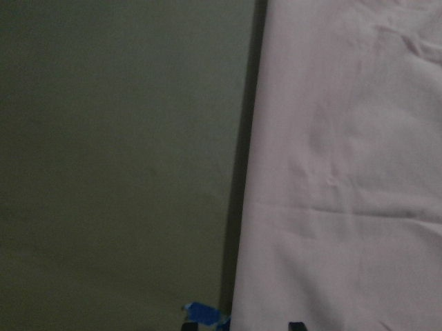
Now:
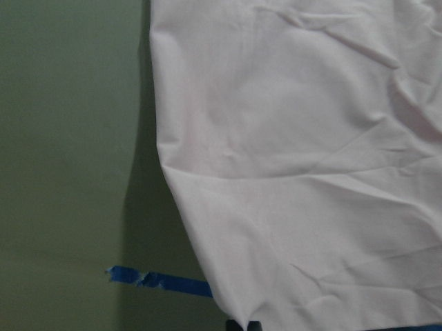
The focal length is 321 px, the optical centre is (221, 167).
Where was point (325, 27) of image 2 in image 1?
out of view
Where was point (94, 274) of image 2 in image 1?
[170, 309]
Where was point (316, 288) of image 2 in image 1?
out of view
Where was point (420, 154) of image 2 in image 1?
out of view
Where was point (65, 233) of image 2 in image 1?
[144, 256]
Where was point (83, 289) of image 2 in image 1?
[154, 327]
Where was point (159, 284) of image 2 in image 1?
out of view
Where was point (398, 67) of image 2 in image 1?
out of view
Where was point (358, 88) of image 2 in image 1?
out of view
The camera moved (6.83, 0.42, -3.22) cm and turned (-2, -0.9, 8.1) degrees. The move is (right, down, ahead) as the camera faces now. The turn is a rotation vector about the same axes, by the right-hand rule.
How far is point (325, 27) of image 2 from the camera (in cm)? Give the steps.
In image 1: out of view, so can't triangulate
Depth: about 25.8 cm
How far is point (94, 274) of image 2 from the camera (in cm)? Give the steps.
In image 1: (170, 309)
Lens distortion: small
With the camera's turn undone = (170, 309) rotated by (2, 0.9, -8.1) degrees = (195, 301)
Disparity in x = 195 - 94 = 101 px
Pixels from centre = 195 - 221 = -26 px
Depth = (focal length * move right - pixels from centre * move ahead) / disparity = (321 * 6.83 - (-26) * (-3.22)) / 101 = (2192.43 - 83.72) / 101 = 2108.71 / 101 = 20.9 cm
